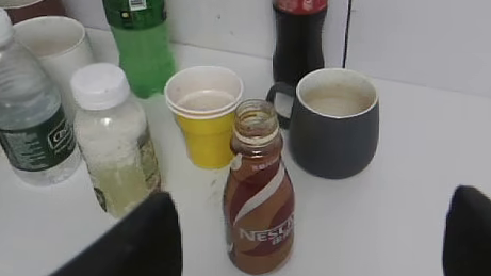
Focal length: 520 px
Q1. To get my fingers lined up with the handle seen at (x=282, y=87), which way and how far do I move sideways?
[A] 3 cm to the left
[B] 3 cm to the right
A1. [A]

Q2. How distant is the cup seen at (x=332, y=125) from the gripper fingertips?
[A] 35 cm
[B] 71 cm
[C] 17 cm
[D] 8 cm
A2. [A]

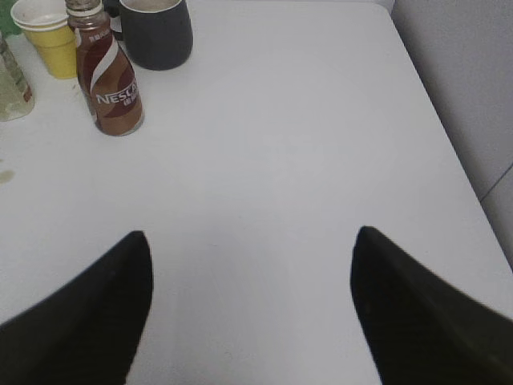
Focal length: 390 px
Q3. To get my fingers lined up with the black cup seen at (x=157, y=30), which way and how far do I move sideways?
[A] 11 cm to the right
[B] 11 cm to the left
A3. [B]

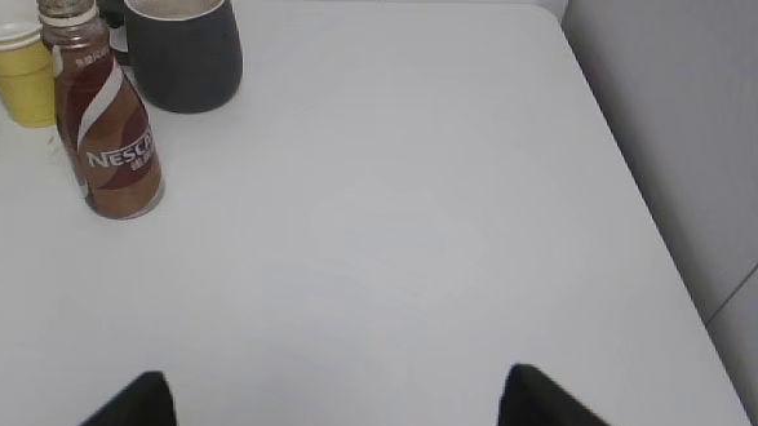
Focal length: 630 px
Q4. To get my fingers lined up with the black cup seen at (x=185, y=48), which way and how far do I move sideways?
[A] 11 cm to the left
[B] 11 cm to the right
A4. [A]

